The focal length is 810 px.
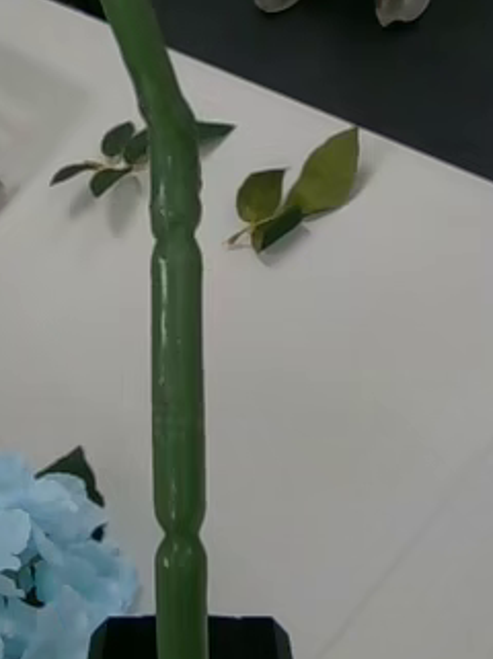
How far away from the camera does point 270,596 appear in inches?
17.51

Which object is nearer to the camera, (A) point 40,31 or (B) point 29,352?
(B) point 29,352

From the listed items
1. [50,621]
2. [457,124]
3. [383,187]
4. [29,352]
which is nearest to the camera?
[50,621]

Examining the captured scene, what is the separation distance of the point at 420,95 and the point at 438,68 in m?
0.072

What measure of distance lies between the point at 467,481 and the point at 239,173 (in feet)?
0.947

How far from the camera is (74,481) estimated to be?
52.7 cm

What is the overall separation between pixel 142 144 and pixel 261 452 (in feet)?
0.993

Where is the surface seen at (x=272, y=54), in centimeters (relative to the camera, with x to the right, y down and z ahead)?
(6.1, -65.1, 186.5)

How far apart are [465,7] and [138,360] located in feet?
4.604

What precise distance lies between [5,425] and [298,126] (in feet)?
1.023

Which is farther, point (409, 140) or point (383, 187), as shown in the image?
point (409, 140)

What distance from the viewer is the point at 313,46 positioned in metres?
1.809

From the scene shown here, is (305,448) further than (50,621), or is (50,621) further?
(305,448)

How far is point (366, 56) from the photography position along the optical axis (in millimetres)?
1721

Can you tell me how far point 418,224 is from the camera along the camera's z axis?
51.4cm

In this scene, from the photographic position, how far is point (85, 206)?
0.671m

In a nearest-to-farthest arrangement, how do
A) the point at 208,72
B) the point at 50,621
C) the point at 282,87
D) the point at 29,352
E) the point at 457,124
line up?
the point at 50,621, the point at 29,352, the point at 208,72, the point at 457,124, the point at 282,87

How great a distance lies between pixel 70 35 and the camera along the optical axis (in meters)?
0.822

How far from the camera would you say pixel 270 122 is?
2.029 feet

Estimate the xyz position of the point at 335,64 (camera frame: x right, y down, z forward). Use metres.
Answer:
(0.197, -0.586, 1.754)

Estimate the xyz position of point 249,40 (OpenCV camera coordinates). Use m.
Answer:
(0.008, -0.710, 1.925)

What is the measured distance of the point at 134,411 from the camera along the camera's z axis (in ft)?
1.781

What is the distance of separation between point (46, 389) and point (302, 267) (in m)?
0.208
